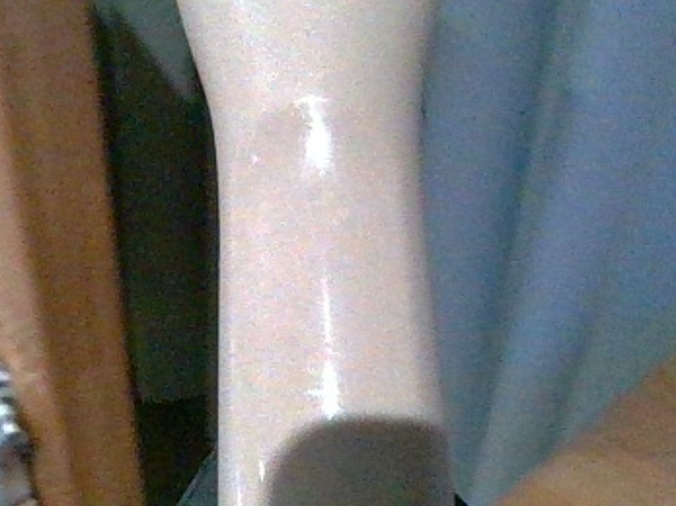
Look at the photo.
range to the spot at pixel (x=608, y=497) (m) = 0.446
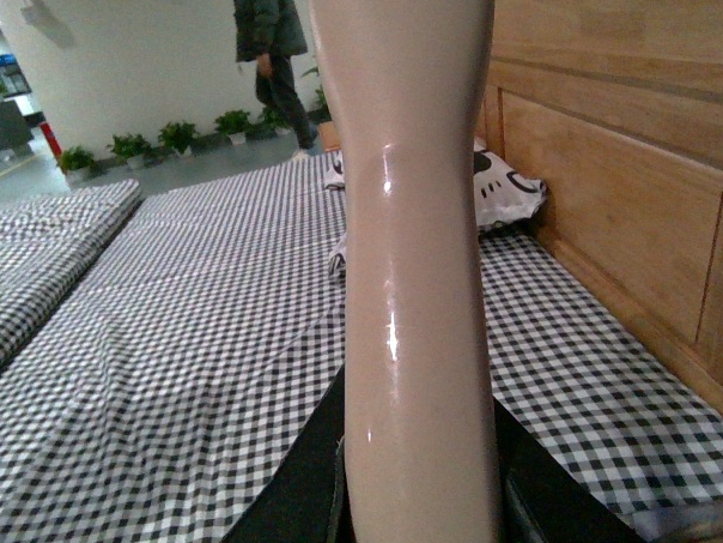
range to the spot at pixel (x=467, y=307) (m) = 0.075
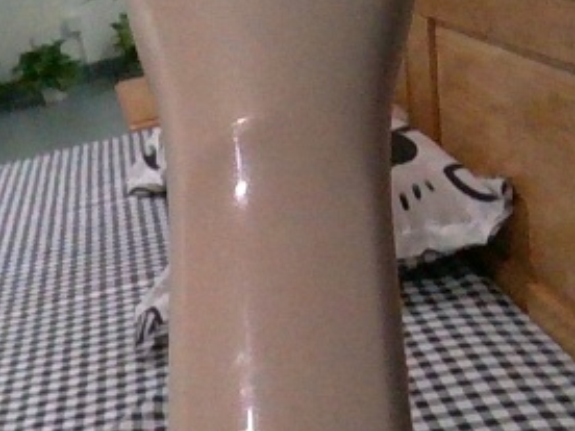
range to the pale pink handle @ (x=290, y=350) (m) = 0.076
